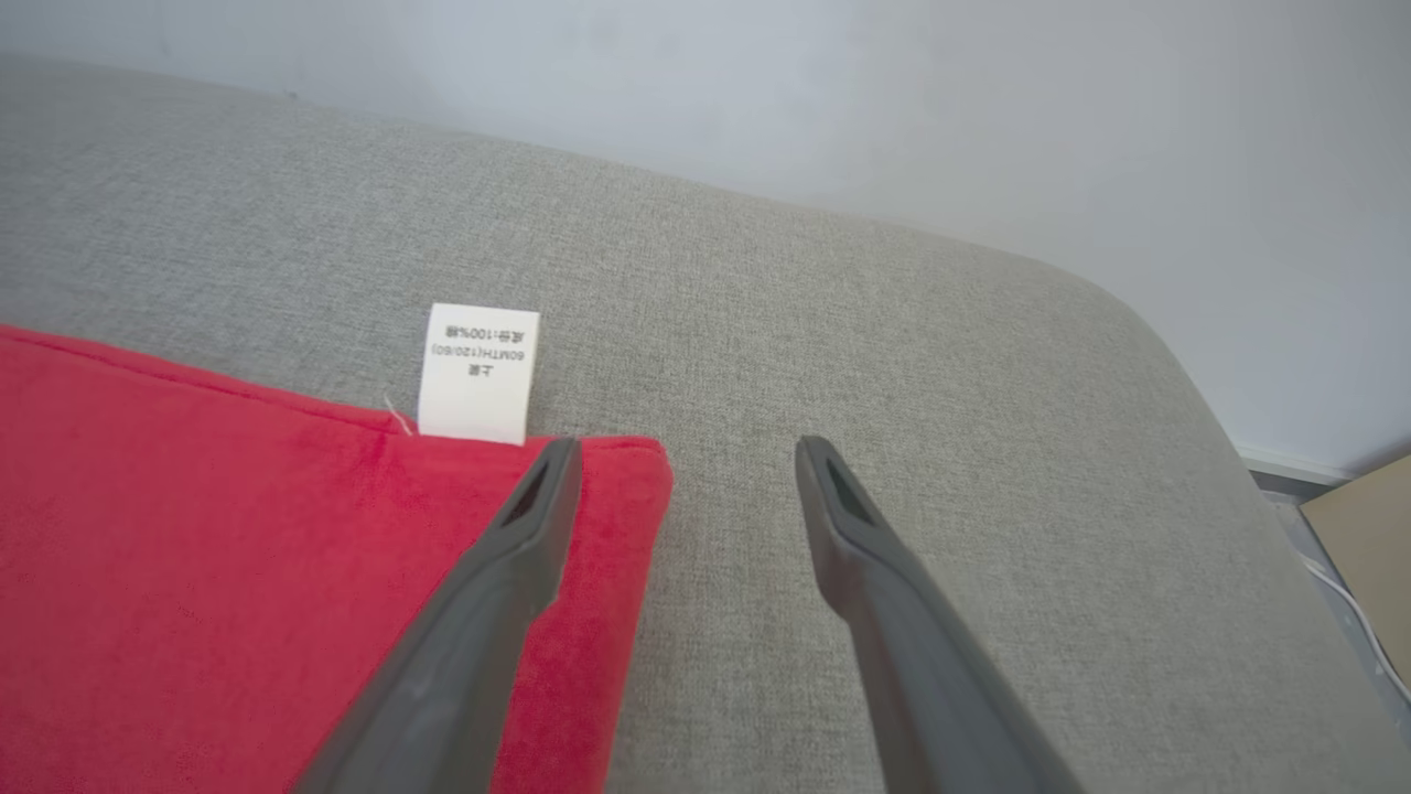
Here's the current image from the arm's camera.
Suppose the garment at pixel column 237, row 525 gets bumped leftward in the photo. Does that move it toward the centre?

No

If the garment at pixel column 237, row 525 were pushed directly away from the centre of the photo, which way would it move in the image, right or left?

Left

